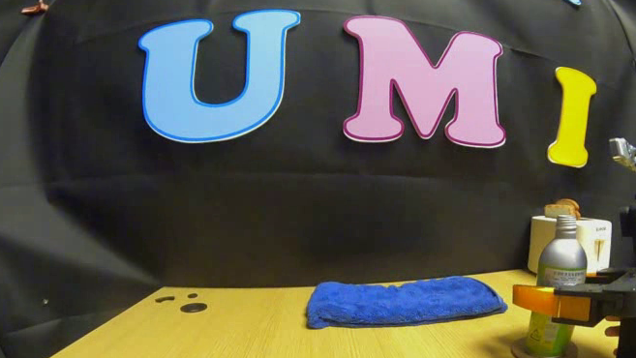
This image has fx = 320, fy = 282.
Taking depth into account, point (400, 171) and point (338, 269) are 0.28m apart.
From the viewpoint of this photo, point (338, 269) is 0.67m away.
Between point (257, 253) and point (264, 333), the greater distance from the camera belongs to point (257, 253).
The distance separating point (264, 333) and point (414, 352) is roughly 0.24m.
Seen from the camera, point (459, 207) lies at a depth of 0.66m.
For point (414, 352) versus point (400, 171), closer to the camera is point (414, 352).
